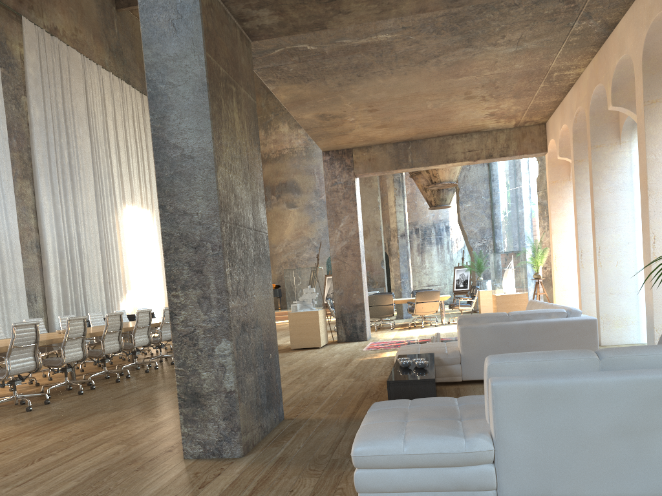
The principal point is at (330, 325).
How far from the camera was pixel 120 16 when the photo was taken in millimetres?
19662

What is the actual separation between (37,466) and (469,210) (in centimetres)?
1514

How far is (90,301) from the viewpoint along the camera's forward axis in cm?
1652

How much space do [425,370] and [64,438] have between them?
10.5 ft

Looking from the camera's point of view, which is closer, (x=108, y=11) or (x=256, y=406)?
(x=256, y=406)

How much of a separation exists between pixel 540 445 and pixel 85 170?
17.0 m

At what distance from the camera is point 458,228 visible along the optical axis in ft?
80.5

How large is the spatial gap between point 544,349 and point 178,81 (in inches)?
165

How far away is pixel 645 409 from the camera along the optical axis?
256cm

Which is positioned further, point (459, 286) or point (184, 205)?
point (459, 286)

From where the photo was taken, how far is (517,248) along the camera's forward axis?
4324 cm

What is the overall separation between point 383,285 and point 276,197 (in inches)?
364

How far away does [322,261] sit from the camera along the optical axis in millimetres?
25435

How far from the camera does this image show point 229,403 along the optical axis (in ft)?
12.9

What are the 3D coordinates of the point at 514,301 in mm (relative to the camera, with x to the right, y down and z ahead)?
(3525, -452, 10929)

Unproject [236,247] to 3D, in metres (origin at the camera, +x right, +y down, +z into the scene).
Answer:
(-0.68, -0.56, 4.10)

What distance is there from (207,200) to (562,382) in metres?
2.52

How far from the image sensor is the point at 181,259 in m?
3.91

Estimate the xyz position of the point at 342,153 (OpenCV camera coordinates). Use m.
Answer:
(0.24, -3.41, 11.29)

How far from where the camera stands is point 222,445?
396 cm

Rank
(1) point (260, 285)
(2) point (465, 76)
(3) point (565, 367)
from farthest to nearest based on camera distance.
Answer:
1. (2) point (465, 76)
2. (1) point (260, 285)
3. (3) point (565, 367)

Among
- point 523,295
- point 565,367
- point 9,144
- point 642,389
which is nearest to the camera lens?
point 642,389

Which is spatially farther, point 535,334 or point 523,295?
point 523,295
